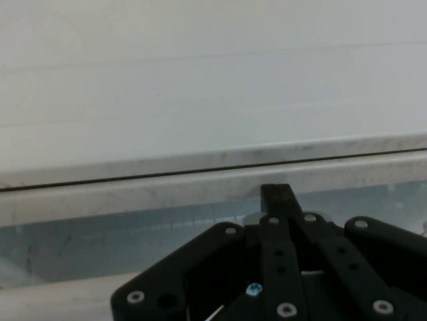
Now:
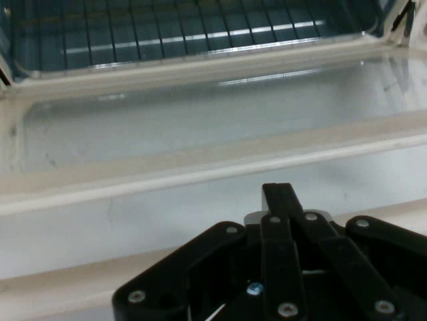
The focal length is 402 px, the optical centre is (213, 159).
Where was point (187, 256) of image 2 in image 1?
on the gripper
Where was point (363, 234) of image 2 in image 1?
on the gripper
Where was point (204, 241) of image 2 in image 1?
on the gripper
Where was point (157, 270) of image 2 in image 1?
on the gripper
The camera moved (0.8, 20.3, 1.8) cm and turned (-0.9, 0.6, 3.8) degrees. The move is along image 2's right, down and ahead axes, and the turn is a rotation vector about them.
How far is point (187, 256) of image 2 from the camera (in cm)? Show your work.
Match in image 1: it moves with the camera, so can't triangulate
Estimated depth ≈ 12.6 cm
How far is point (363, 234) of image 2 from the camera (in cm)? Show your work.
Match in image 1: it moves with the camera, so can't triangulate
Estimated depth ≈ 14.0 cm
